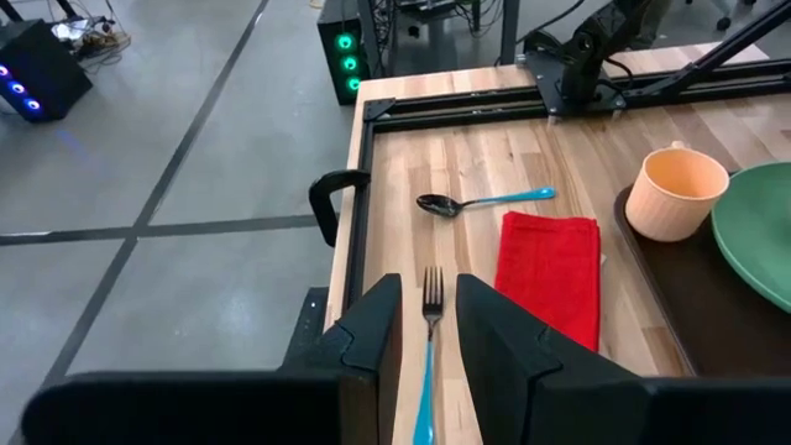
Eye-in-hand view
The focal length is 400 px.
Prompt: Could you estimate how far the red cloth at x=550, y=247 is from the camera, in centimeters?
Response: 50.8 cm

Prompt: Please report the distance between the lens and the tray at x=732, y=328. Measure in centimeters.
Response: 42.4 cm

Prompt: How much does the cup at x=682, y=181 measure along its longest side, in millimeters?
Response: 115 mm

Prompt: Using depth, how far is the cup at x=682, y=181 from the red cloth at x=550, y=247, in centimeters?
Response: 18.1 cm

